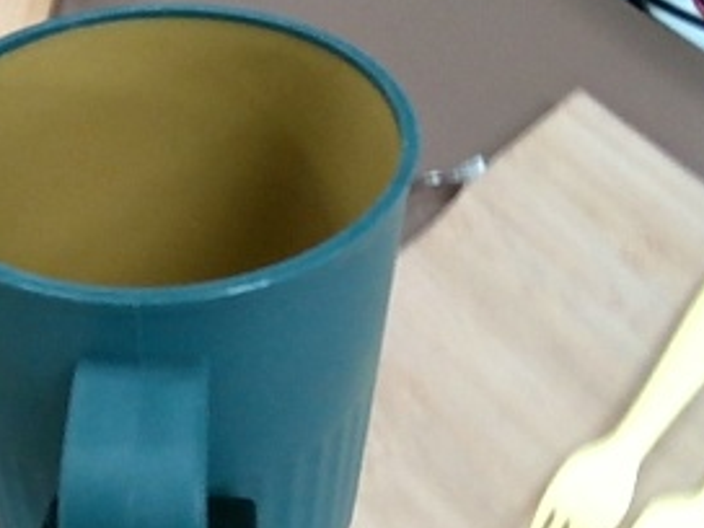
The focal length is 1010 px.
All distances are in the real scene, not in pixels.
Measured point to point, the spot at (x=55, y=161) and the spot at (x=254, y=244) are 43 mm apart.
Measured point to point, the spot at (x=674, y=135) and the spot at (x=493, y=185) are 105 mm apart.
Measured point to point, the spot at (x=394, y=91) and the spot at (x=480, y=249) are 274 mm apart.
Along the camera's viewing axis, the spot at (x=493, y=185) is 451 mm out.
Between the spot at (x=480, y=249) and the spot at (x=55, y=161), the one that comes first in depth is the spot at (x=55, y=161).
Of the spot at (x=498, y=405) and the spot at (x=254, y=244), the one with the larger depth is the spot at (x=498, y=405).
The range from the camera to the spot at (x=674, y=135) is 498 mm.
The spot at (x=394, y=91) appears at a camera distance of 163 mm.
